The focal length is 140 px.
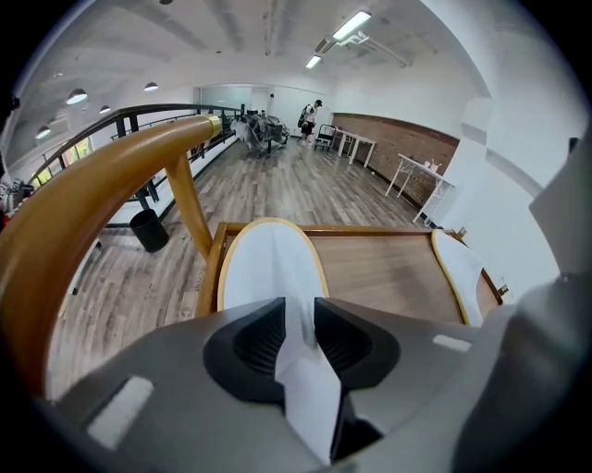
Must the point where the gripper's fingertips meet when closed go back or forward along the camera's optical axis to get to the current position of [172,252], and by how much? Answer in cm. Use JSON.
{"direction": "forward", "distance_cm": 70.4}

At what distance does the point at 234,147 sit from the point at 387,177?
3.848 meters

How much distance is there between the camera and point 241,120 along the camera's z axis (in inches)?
78.47

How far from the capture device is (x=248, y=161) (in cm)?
235.4

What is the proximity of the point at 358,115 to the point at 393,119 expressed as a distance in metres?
1.557

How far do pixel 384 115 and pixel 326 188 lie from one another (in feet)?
8.931

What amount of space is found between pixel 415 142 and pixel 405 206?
1348 mm

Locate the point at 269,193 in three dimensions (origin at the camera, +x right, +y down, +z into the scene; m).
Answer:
(-0.335, -0.457, 1.587)

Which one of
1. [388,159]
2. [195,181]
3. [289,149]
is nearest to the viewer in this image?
[195,181]

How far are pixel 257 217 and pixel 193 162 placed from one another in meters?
1.807

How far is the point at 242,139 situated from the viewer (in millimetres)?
2234

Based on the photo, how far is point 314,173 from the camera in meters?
2.334

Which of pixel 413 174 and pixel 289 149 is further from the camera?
pixel 289 149

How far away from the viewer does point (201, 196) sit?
136.3cm

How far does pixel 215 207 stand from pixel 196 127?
138.5 cm

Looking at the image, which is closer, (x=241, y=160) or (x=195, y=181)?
(x=195, y=181)

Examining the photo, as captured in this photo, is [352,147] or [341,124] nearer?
[352,147]

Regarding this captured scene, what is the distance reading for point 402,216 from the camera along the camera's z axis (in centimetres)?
177.1

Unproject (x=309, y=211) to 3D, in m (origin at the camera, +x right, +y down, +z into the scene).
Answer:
(0.118, -0.224, 1.451)

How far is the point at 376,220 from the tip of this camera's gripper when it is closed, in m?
1.719

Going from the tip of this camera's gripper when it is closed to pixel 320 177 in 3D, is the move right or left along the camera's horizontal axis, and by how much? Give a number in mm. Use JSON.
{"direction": "right", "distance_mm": 365}

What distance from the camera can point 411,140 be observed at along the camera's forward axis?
2.022 metres

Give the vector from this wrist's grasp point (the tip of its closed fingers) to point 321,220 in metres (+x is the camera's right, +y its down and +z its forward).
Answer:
(0.222, -0.173, 1.254)

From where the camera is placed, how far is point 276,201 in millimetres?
1478

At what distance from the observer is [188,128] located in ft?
0.265

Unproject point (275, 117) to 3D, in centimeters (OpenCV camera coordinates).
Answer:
(-53.3, -266.4, 267.6)

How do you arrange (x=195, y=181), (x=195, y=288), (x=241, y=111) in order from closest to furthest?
(x=195, y=288) → (x=195, y=181) → (x=241, y=111)
